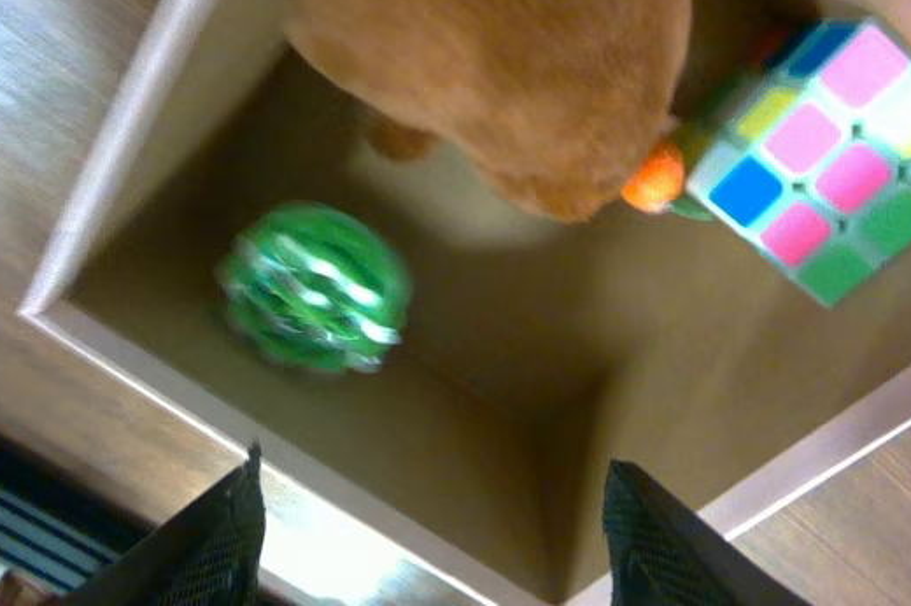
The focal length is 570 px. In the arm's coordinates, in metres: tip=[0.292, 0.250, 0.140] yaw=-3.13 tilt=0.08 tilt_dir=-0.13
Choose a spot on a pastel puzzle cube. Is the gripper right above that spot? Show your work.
Pastel puzzle cube: pixel (838, 167)
Where the gripper would land: (450, 228)
Offset right in the image ≈ 0.104 m
Offset up in the image ≈ 0.040 m
Image right, in the arm's axes = (cos(yaw), sin(yaw)) = (cos(-3.13), sin(-3.13)) = (-1.000, -0.012)
Image up, in the arm's axes = (-sin(yaw), cos(yaw)) = (0.012, -1.000)
Move = offset right * image right + offset up * image up = 0.104 * (-1.000, -0.012) + 0.040 * (0.012, -1.000) = (-0.104, -0.041) m
New position = tip + move = (0.292, 0.250) + (-0.104, -0.041) = (0.188, 0.209) m
Length of the move = sqrt((-0.104)^2 + (-0.041)^2) = 0.112 m
Lined up (within 0.02 m)? 0.112 >= 0.02, so no
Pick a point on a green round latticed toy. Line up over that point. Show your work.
Green round latticed toy: pixel (316, 284)
Where the gripper would land: (450, 228)
Offset right in the image ≈ -0.043 m
Offset up in the image ≈ -0.006 m
Image right, in the arm's axes = (cos(yaw), sin(yaw)) = (cos(-3.13), sin(-3.13)) = (-1.000, -0.012)
Image up, in the arm's axes = (-sin(yaw), cos(yaw)) = (0.012, -1.000)
Move = offset right * image right + offset up * image up = -0.043 * (-1.000, -0.012) + (-0.006) * (0.012, -1.000) = (0.043, 0.007) m
New position = tip + move = (0.292, 0.250) + (0.043, 0.007) = (0.335, 0.257) m
Length of the move = sqrt(0.043^2 + 0.007^2) = 0.044 m
Lined up to begin with (within 0.02 m)? 0.044 >= 0.02, so no
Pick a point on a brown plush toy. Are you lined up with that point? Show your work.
Brown plush toy: pixel (519, 65)
Where the gripper would land: (450, 228)
Offset right in the image ≈ 0.017 m
Offset up in the image ≈ 0.065 m
Image right, in the arm's axes = (cos(yaw), sin(yaw)) = (cos(-3.13), sin(-3.13)) = (-1.000, -0.012)
Image up, in the arm's axes = (-sin(yaw), cos(yaw)) = (0.012, -1.000)
Move = offset right * image right + offset up * image up = 0.017 * (-1.000, -0.012) + 0.065 * (0.012, -1.000) = (-0.016, -0.065) m
New position = tip + move = (0.292, 0.250) + (-0.016, -0.065) = (0.276, 0.185) m
Length of the move = sqrt((-0.016)^2 + (-0.065)^2) = 0.067 m
Lined up (within 0.02 m)? 0.067 >= 0.02, so no
